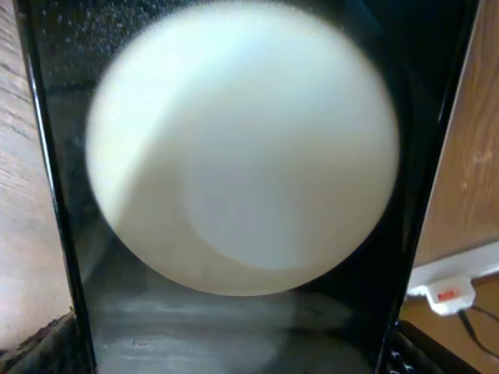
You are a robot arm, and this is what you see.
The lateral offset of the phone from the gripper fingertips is 1 centimetre right.
